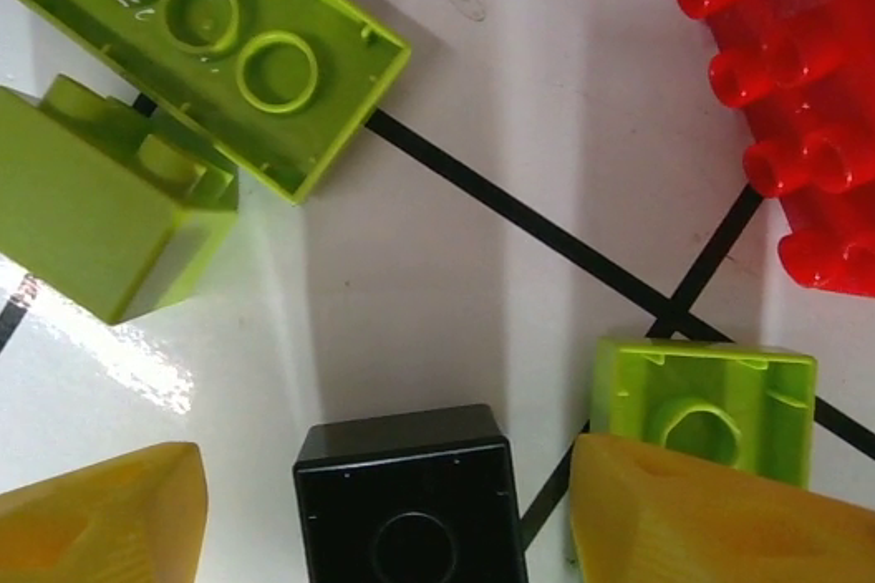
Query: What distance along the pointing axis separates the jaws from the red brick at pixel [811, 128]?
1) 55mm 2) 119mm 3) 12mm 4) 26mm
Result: 4
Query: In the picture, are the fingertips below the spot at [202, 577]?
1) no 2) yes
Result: 1
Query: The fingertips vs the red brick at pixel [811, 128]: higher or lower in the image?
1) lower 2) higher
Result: 1
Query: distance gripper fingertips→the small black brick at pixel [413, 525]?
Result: 12mm
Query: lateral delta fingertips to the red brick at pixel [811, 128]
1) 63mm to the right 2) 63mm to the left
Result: 1
